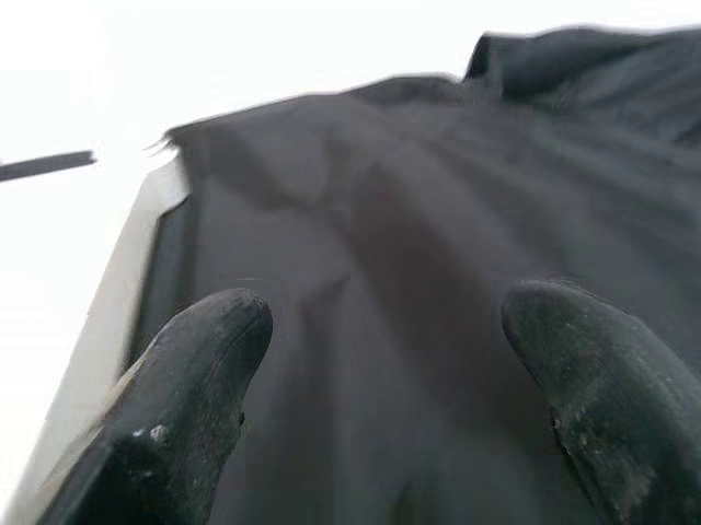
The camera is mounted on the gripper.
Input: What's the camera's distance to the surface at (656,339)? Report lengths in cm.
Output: 6.9 centimetres
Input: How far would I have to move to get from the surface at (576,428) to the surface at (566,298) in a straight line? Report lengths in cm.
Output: 2.3 centimetres
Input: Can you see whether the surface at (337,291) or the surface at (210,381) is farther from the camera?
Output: the surface at (337,291)
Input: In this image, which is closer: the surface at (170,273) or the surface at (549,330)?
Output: the surface at (549,330)
